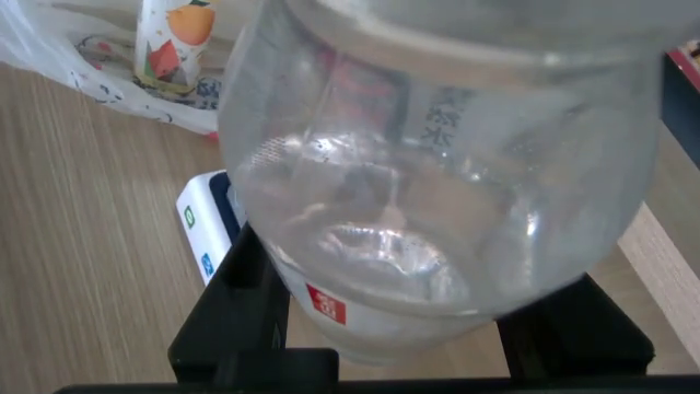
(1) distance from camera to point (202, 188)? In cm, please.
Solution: Maybe 29 centimeters.
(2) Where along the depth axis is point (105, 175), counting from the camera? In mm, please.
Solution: It's 312 millimeters away.
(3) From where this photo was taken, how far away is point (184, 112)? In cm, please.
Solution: 33 centimeters, roughly.
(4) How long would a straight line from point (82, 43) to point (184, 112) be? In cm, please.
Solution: Roughly 13 centimeters.
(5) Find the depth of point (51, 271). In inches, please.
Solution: Roughly 10 inches from the viewpoint.
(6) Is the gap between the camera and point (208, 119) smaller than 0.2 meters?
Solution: no
